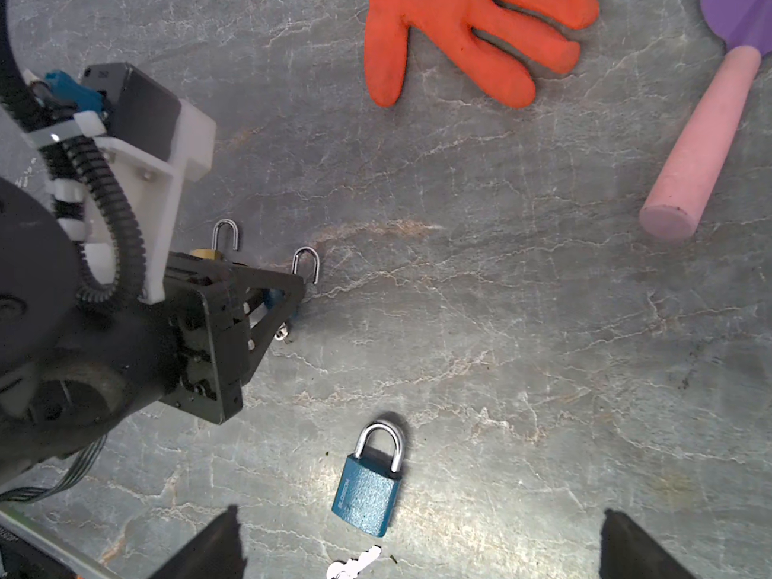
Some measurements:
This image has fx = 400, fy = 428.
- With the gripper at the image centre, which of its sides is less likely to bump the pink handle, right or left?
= left
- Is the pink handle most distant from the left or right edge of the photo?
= left
